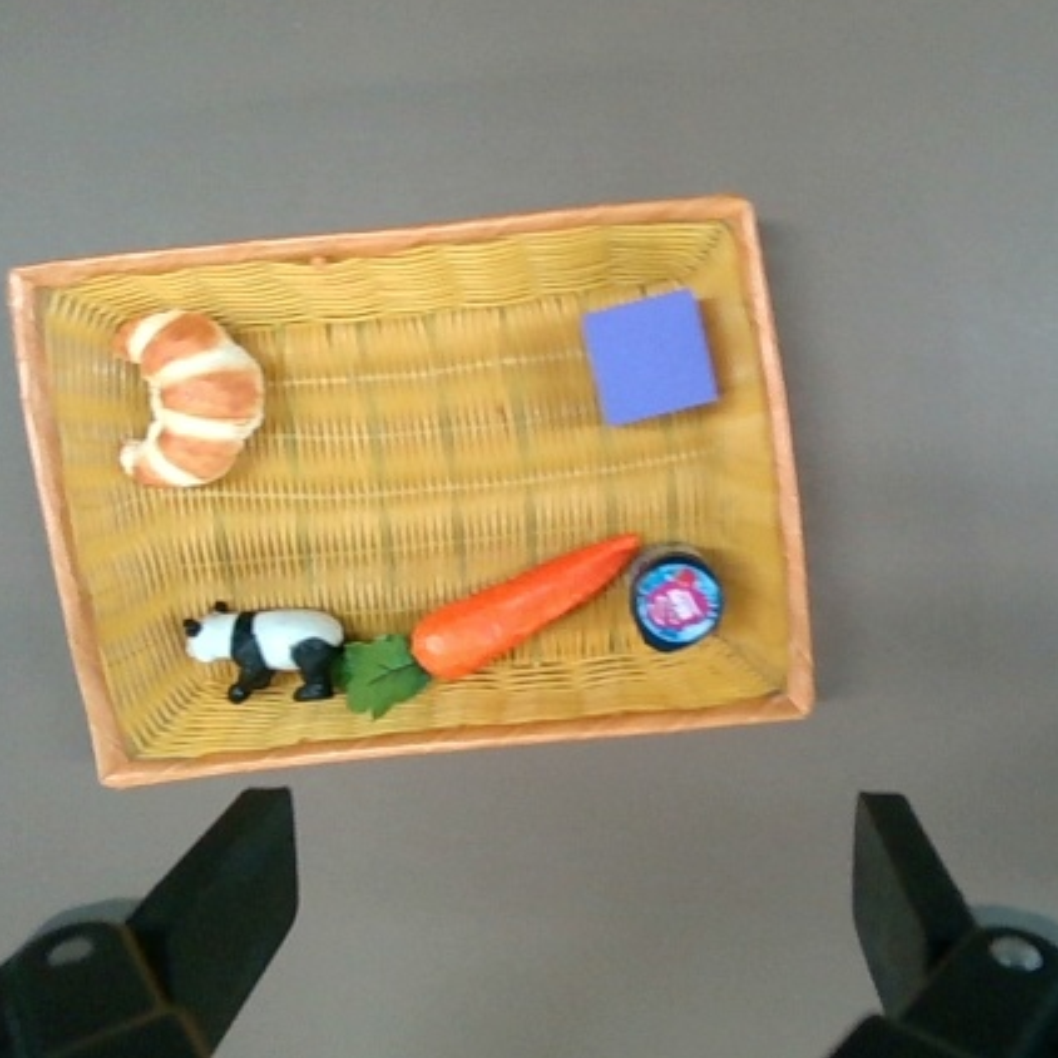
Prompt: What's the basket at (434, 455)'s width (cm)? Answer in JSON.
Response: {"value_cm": 27.9}

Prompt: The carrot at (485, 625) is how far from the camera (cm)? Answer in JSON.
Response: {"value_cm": 54.9}

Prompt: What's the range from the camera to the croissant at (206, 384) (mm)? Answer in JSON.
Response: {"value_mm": 521}

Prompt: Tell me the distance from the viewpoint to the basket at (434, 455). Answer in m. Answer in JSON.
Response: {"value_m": 0.575}

